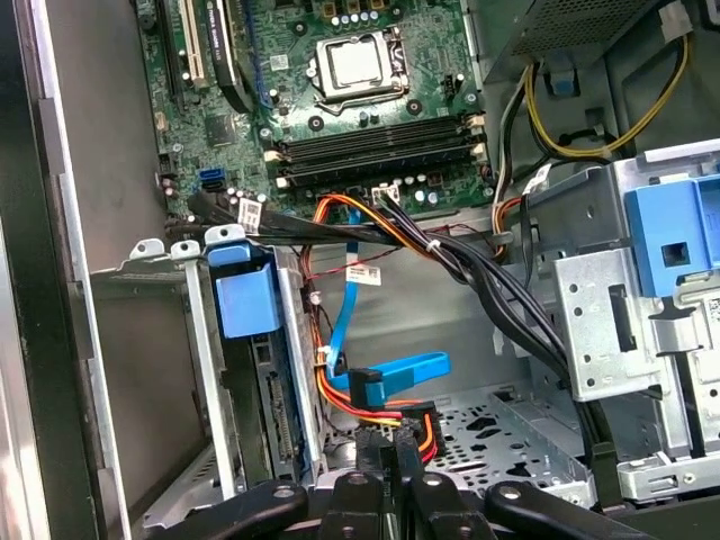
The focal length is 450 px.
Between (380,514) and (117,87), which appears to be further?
(117,87)

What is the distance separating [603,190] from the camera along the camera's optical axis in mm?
199

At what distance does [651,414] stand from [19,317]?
26.5 cm

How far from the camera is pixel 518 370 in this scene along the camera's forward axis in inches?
13.61

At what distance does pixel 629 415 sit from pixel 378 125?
0.245 m

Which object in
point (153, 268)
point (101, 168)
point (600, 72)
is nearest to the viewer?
point (153, 268)

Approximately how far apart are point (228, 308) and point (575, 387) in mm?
150

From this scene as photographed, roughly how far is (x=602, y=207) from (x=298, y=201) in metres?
0.203

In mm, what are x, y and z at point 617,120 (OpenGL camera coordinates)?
(200, 120, -342)

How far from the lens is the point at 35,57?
0.179 meters

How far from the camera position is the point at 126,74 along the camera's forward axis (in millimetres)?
305

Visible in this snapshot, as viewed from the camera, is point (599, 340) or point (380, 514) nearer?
point (380, 514)

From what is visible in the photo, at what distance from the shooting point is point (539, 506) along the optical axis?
0.339 ft

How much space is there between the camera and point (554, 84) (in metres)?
0.345

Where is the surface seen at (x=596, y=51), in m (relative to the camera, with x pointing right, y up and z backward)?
(0.173, 0.164, -0.321)

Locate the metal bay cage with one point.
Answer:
[192, 338]

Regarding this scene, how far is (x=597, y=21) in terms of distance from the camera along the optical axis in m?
0.281

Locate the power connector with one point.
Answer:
[420,432]

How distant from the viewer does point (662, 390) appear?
0.187 metres
